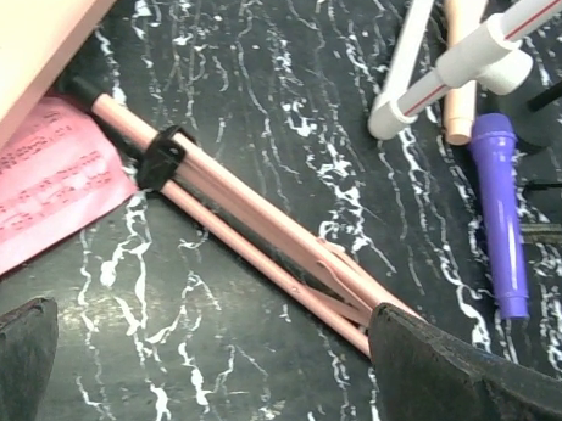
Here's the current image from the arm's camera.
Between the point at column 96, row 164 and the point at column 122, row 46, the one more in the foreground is the point at column 96, row 164.
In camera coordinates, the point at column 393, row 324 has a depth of 13 cm.
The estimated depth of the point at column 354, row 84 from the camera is 61 cm.
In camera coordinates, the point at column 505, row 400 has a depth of 8 cm.
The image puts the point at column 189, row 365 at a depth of 41 cm.
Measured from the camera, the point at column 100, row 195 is 42 cm away.
